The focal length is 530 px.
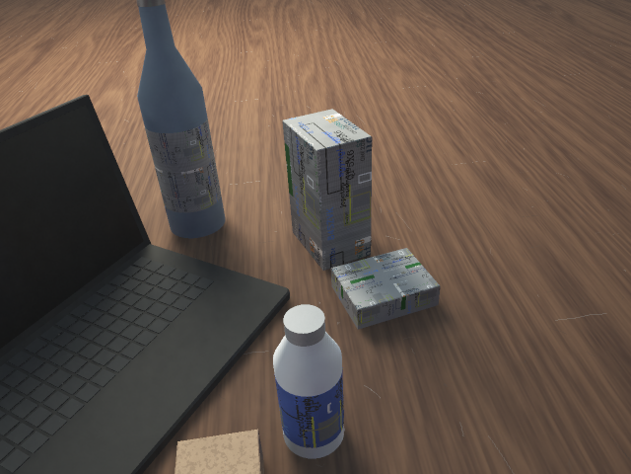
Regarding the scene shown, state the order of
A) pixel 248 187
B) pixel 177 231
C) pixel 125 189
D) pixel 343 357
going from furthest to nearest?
pixel 248 187, pixel 177 231, pixel 125 189, pixel 343 357

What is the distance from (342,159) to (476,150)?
1.304 ft

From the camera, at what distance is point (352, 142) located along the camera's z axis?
1.856 ft

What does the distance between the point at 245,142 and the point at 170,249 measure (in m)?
0.322

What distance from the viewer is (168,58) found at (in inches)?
23.65

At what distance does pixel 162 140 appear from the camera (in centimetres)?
63.6

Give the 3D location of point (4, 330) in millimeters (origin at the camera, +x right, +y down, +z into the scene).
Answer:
(-310, 93, 538)

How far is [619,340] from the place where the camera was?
52.8 centimetres

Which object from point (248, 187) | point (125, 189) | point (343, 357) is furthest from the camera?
point (248, 187)

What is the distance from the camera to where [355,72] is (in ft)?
4.063

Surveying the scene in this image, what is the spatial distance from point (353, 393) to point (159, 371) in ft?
0.608

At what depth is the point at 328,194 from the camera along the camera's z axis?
23.10 inches

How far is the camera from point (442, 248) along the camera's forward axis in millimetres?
668

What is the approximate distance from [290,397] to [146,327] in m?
0.226

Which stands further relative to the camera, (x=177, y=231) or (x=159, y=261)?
(x=177, y=231)

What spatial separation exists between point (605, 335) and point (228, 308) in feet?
1.282

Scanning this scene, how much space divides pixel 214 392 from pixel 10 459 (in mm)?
170

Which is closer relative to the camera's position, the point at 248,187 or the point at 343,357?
the point at 343,357

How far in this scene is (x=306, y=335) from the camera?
0.376 m

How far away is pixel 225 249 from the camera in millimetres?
690

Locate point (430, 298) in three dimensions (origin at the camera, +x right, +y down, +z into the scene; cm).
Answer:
(12.3, 6.6, 57.2)

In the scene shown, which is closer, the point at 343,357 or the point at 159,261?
the point at 343,357

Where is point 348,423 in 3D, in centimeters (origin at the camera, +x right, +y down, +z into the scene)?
(2.9, 16.3, 46.7)
